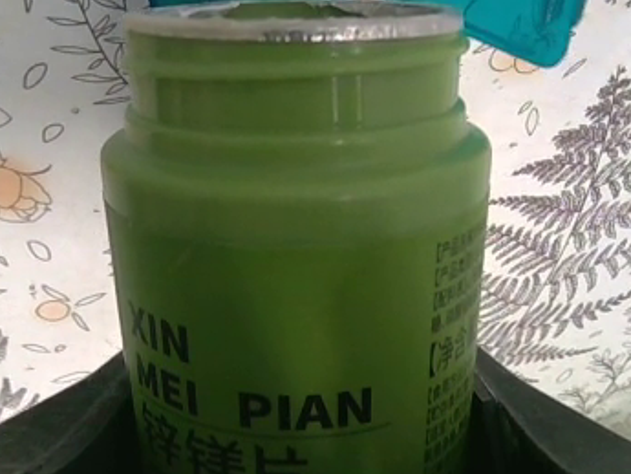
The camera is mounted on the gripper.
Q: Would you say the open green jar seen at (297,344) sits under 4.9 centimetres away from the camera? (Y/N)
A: N.
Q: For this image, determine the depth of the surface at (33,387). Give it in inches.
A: 9.2 inches.
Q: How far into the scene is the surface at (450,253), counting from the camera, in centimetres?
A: 8.1 centimetres.
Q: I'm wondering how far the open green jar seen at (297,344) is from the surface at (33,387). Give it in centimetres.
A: 18.4 centimetres.
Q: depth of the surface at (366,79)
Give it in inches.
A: 2.8 inches.
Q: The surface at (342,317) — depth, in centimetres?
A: 7.6 centimetres.
